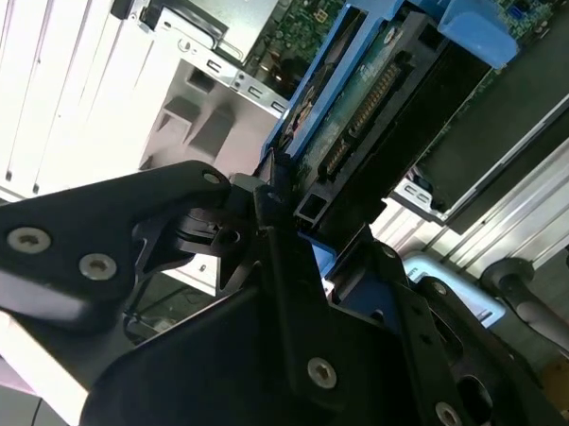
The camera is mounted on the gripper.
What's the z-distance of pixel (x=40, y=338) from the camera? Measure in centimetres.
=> 6.2
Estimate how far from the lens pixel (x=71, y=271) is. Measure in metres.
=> 0.065
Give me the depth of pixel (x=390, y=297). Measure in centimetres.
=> 9.9
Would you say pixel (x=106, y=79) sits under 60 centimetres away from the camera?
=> Yes
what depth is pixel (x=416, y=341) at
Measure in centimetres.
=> 8.4
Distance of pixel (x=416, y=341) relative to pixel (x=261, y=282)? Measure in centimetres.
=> 3.7
